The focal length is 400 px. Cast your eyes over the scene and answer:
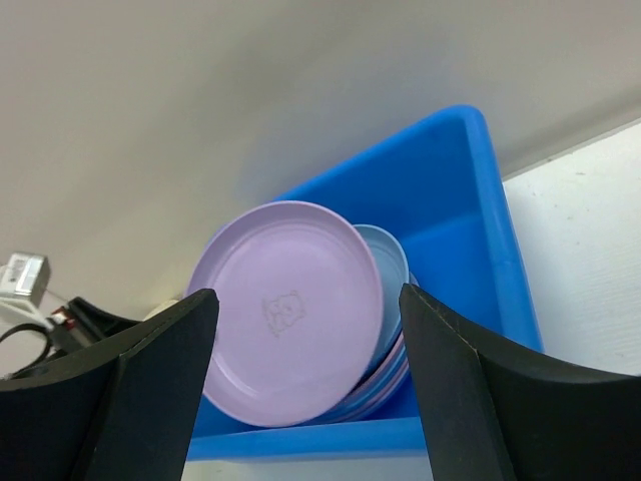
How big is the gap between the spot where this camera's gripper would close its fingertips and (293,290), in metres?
0.226

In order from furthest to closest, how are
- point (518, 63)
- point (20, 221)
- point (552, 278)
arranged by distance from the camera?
point (20, 221) → point (518, 63) → point (552, 278)

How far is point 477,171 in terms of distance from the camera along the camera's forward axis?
0.301 m

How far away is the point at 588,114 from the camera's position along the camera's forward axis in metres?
0.420

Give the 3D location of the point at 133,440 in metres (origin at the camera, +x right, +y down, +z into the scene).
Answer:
(-0.040, 0.042, 0.084)

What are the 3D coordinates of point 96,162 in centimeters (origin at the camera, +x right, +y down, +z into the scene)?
(-31.2, -11.1, 54.2)

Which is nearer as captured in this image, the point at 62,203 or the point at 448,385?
the point at 448,385

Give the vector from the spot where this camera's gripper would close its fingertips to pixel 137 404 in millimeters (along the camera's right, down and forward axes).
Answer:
(-35, 16, -64)

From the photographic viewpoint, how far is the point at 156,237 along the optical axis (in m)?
0.646

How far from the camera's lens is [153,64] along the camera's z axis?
0.428 meters

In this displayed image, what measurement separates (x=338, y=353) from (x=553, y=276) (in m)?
0.202

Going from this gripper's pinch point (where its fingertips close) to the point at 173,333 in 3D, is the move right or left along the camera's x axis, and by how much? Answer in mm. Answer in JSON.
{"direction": "left", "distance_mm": 35}

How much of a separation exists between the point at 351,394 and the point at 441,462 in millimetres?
236

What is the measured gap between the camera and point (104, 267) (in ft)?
2.375

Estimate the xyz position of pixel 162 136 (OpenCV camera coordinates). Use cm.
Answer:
(-20.1, -13.5, 49.7)

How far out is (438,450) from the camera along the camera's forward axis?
0.339 ft

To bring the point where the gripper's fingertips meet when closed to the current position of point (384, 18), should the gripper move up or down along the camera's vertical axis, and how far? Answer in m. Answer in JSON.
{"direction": "up", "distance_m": 0.232}

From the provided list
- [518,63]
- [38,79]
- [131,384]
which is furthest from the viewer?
[38,79]

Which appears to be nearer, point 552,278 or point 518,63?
point 552,278

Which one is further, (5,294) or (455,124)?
(455,124)

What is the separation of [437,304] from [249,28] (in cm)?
37.3

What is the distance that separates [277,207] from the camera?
38.5cm

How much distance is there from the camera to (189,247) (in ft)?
2.140

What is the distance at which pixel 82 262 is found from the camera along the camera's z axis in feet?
2.366

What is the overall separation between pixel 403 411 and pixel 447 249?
182 millimetres

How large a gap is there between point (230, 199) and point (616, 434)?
1.815ft

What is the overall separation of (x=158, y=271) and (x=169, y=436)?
26.06 inches
